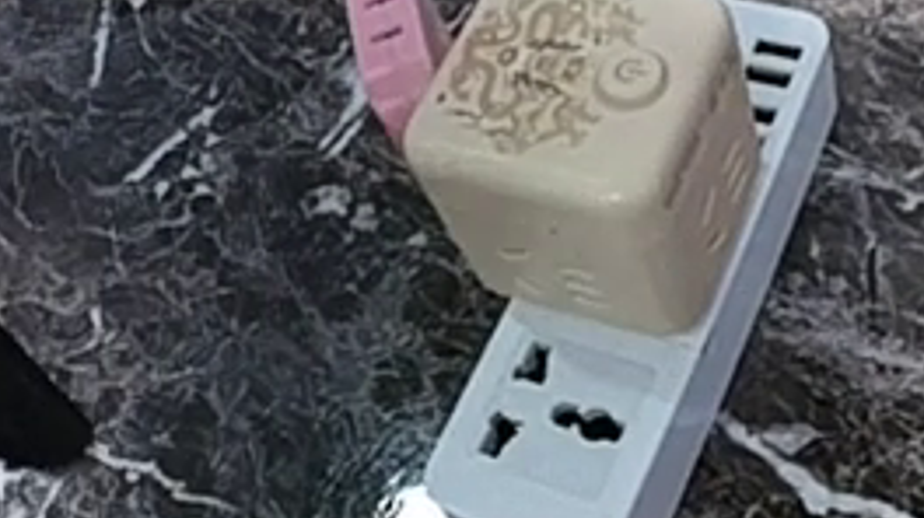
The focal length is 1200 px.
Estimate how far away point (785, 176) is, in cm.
29.0
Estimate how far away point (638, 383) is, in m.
0.265
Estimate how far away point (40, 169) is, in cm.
39.5
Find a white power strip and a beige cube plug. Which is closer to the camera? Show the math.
White power strip: pixel (565, 453), depth ≈ 25.9 cm
Beige cube plug: pixel (582, 138), depth ≈ 22.8 cm
Depths: 22.8 < 25.9
Closer: beige cube plug
